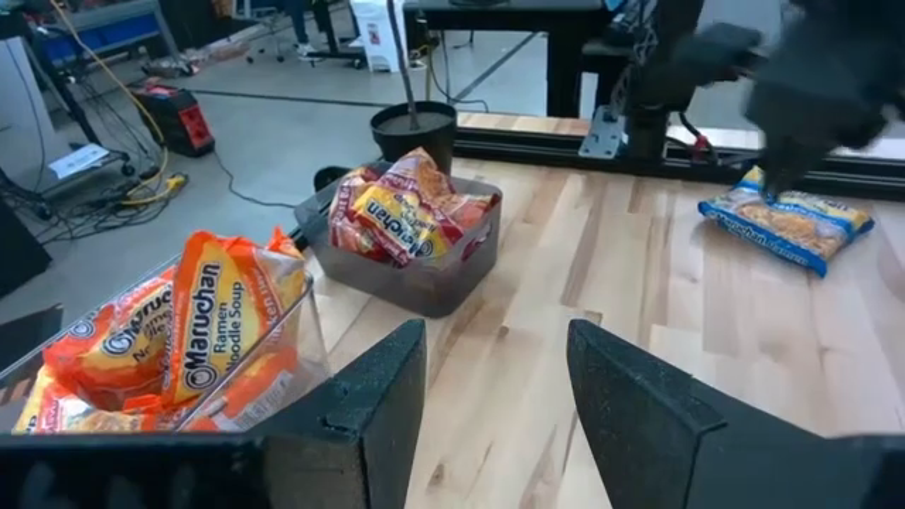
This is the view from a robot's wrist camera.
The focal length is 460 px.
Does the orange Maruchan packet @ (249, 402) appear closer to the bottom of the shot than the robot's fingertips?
Yes.

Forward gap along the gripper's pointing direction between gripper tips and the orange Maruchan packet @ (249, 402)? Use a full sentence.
In the gripper's forward direction, the gap from the tips to the orange Maruchan packet @ (249, 402) measures 0.182 m.

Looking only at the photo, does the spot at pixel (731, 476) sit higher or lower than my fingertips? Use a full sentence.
In the photo, the spot at pixel (731, 476) appears lower than the fingertips.

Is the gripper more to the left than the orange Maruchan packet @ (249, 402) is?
No

